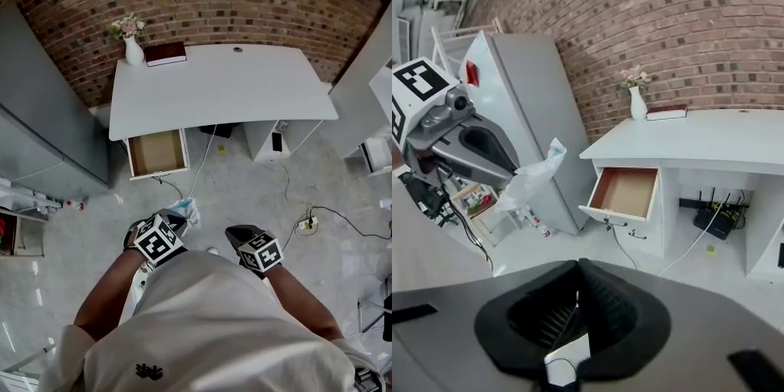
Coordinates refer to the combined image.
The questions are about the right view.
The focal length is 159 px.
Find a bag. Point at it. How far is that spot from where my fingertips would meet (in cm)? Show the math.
Where the fingertips would meet: pixel (562, 252), depth ≈ 10.7 cm
Bag: pixel (533, 178), depth ≈ 19.0 cm
Ahead = object depth - fingertip depth = 19.0 - 10.7 = 8.3 cm
Right of the fingertips ≈ -4.0 cm
Down from the fingertips ≈ -5.2 cm
Distance = √(ahead² + right² + down²) = √(8.3² + (-4.0)² + (-5.2)²) = 10.6 cm
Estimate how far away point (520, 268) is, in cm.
142.0
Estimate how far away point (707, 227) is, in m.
1.016
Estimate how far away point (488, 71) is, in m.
0.884
